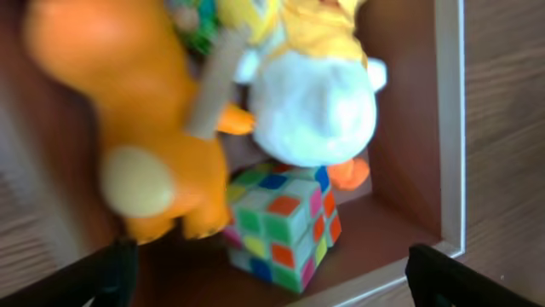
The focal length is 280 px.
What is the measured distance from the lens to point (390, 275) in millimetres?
160

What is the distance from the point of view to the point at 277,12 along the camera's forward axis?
14.3 cm

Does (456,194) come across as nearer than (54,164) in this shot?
No

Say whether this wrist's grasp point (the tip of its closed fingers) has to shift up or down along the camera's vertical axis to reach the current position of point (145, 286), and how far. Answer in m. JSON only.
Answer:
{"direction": "down", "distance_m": 0.048}

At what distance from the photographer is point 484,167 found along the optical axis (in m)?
0.27

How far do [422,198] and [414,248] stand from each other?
107mm

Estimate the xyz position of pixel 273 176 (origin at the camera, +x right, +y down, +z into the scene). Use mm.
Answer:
(0, 14, 177)

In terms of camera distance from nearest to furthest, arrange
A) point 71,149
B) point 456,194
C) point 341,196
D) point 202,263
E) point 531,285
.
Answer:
point 71,149 → point 456,194 → point 202,263 → point 341,196 → point 531,285

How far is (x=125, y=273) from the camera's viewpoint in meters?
0.09

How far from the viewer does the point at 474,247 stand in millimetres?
301

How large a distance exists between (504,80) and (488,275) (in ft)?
0.73

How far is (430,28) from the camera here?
0.456 ft

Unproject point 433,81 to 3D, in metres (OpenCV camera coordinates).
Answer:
(0.086, -0.039, 0.148)

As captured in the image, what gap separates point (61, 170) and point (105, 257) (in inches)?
2.63

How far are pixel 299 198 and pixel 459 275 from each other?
0.09m

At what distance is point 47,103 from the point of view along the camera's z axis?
126 millimetres

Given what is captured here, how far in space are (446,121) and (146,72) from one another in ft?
0.51

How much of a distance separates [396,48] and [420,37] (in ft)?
0.07

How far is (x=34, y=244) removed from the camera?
19.1cm

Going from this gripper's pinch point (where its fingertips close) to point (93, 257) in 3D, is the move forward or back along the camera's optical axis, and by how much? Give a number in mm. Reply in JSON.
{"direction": "back", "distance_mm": 20}

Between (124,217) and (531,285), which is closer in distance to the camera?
(124,217)

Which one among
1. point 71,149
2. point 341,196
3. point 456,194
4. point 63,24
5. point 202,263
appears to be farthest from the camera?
point 341,196

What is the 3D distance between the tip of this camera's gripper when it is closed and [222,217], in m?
0.06

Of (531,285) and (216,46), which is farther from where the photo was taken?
(531,285)

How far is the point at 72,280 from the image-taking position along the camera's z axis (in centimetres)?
6.6

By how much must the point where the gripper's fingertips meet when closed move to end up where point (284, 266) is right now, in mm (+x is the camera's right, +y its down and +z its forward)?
(7, 31, 64)

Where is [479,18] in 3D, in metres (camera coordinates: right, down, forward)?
(0.173, -0.114, 0.229)
